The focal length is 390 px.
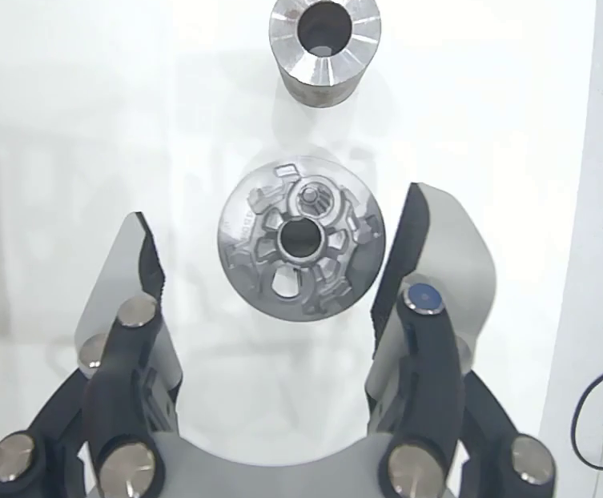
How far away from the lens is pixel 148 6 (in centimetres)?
16.5

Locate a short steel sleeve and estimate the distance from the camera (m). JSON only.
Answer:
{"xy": [327, 38], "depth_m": 0.123}

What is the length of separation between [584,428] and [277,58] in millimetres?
984

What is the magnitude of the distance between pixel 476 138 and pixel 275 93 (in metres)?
0.095

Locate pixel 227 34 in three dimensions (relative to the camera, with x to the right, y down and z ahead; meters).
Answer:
(-0.036, -0.098, 0.167)

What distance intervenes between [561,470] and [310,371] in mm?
909

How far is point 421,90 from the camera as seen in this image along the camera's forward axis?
17.0cm

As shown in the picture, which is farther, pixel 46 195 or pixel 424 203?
pixel 46 195

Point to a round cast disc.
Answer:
(299, 251)

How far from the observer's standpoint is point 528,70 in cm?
16.6

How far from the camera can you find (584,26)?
6.28 inches

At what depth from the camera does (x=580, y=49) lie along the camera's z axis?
6.39 inches

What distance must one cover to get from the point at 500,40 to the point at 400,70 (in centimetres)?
4.7

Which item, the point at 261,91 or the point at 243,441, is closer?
the point at 261,91

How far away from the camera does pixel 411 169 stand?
0.179 m

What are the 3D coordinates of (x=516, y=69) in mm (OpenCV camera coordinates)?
(98, -79, 166)

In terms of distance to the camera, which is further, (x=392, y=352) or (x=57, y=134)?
(x=57, y=134)

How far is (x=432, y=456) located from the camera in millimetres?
65

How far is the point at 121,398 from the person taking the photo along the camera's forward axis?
7.5 centimetres
